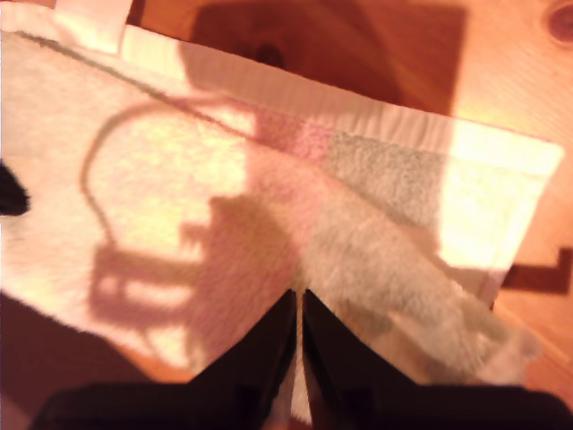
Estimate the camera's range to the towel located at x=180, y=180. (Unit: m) 0.168 m
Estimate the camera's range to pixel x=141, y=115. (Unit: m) 0.166 m
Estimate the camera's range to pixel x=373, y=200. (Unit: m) 0.156 m
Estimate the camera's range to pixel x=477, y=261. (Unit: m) 0.152 m
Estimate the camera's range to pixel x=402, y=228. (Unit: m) 0.155 m
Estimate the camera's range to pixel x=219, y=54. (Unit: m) 0.159 m
